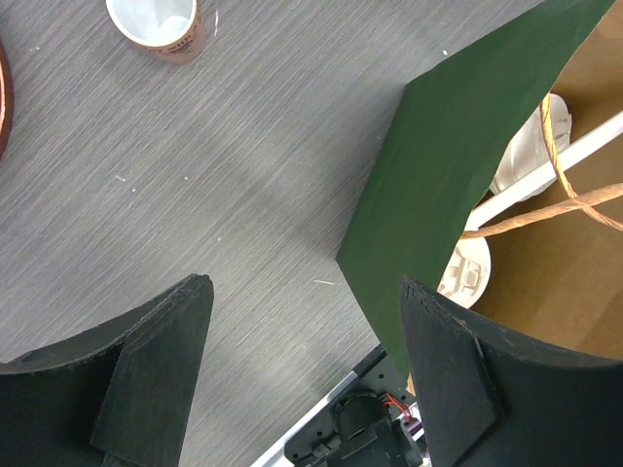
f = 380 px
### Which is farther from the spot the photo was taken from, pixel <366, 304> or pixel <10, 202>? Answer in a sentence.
Of the pair pixel <366, 304> and pixel <10, 202>, the one farther out is pixel <10, 202>.

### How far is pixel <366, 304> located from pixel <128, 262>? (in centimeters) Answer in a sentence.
The 3D distance between pixel <366, 304> and pixel <128, 262> comes to 28cm.

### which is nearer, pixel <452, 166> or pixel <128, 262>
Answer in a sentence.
Between pixel <128, 262> and pixel <452, 166>, the nearer to the camera turns out to be pixel <452, 166>.

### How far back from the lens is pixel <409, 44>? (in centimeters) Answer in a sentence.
The estimated depth of pixel <409, 44> from the camera is 40cm.

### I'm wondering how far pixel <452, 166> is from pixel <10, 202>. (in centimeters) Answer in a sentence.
Between pixel <10, 202> and pixel <452, 166>, the distance is 43cm.

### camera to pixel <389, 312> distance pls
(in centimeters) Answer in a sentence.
The estimated depth of pixel <389, 312> from the camera is 21cm.

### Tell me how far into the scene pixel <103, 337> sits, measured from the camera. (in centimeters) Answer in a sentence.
The depth of pixel <103, 337> is 9cm.

